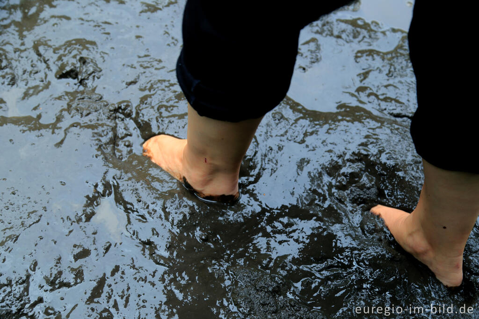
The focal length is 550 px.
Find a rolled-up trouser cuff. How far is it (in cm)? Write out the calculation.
Pixel: (224, 98)
Edges: (180, 86), (270, 110)
Size in the image = √((270 − 180)² + (110 − 86)²) = 93 px
Physical size ≈ 16.0 cm
Depth = focal length × physical size / size in the image = 550 × 16.0 / 93 = 94.6 cm
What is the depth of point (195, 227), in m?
1.193
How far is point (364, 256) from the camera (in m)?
1.192
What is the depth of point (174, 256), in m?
1.139
